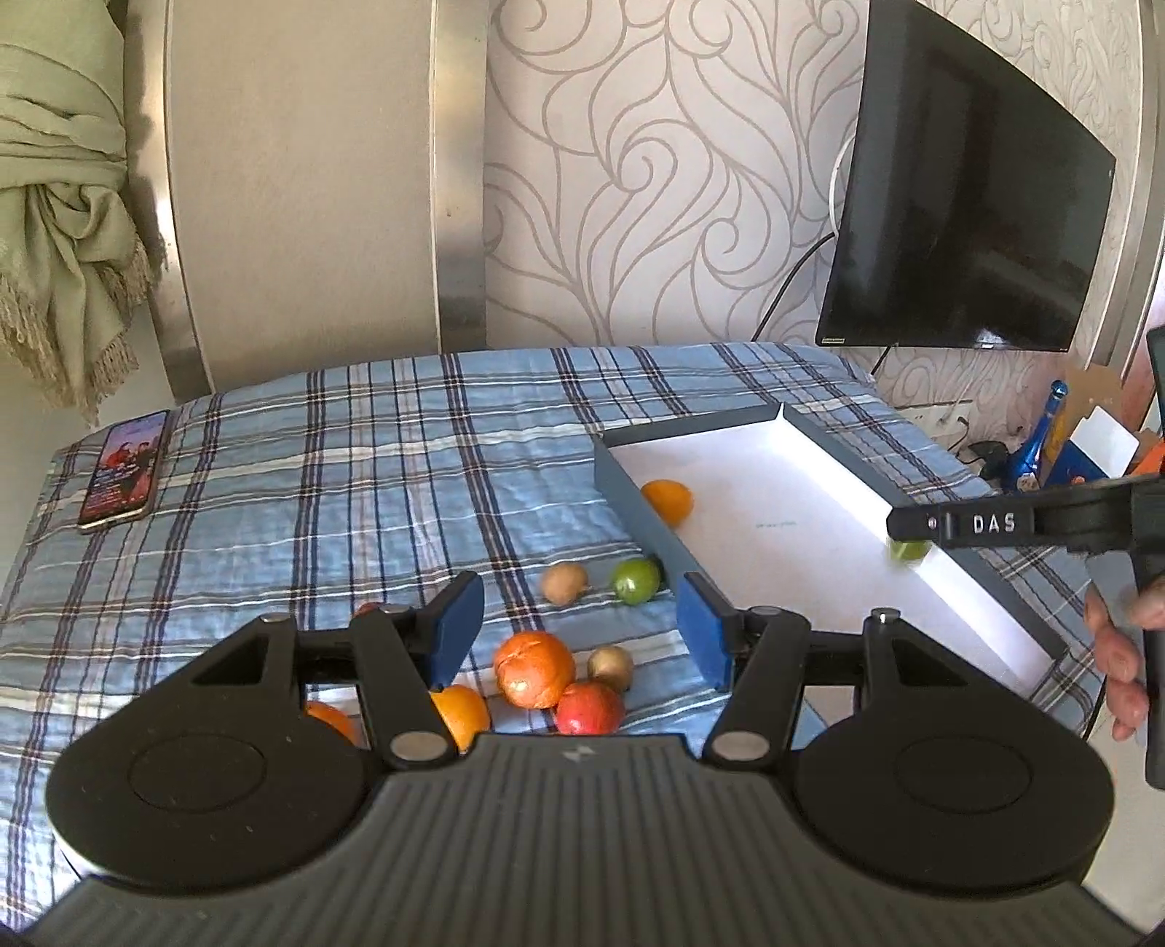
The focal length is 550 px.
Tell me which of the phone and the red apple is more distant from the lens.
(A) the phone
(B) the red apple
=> A
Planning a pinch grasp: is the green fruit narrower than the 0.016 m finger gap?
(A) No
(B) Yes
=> A
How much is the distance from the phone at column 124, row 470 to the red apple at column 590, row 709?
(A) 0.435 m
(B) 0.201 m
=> A
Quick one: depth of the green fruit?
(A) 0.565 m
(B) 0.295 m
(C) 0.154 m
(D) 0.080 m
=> B
